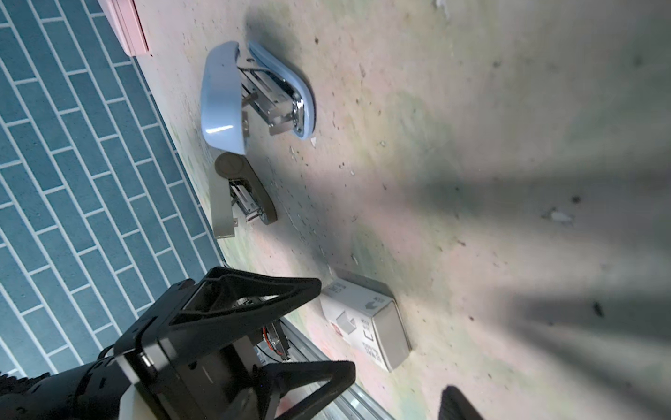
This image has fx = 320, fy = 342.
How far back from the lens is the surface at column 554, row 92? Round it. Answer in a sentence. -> The camera is 7 centimetres from the surface at column 554, row 92.
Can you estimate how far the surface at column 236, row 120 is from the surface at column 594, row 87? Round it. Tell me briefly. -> My estimate is 12 centimetres.
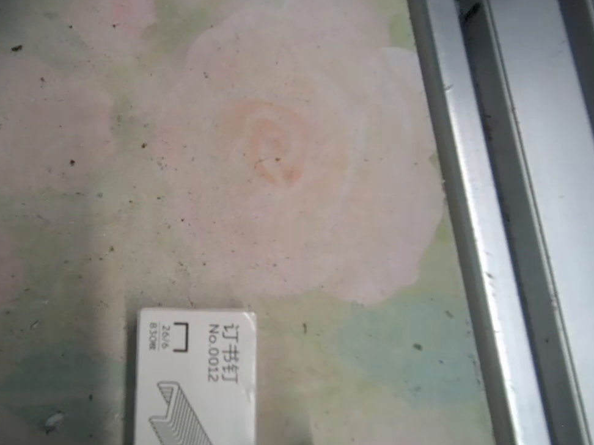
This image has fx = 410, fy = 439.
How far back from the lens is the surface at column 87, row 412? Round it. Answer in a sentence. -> The camera is 10 centimetres from the surface at column 87, row 412.
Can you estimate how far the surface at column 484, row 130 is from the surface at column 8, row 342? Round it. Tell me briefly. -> My estimate is 16 centimetres.
